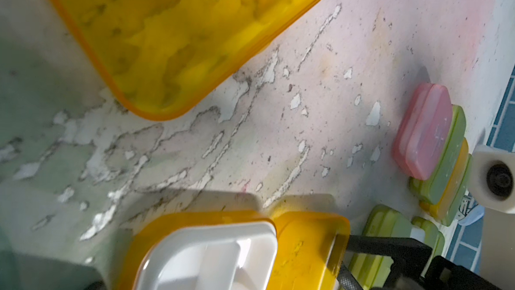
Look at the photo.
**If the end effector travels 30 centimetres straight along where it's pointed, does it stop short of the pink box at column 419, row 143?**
no

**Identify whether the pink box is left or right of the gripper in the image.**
right

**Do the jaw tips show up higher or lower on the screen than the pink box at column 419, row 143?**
lower

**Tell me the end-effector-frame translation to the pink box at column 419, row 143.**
right 14.1 centimetres / down 3.7 centimetres / forward 14.4 centimetres

